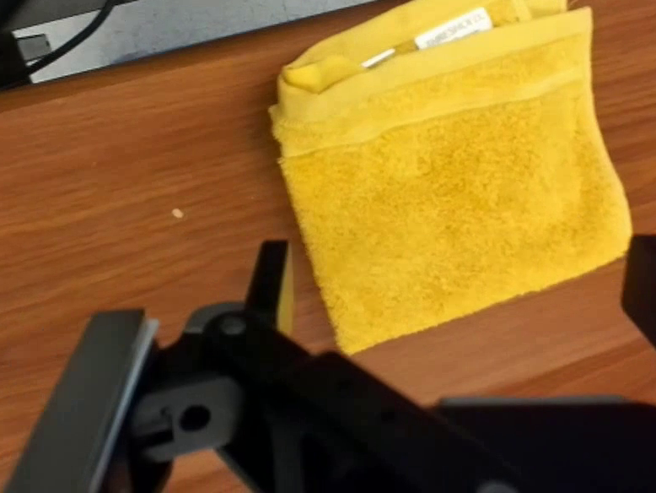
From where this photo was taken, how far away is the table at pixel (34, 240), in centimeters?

31.8 centimeters.

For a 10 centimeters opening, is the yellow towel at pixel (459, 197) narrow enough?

Nope.

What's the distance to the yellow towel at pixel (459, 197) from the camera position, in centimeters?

34.6 centimeters.

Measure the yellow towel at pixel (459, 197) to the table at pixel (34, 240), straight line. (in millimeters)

225 millimeters.

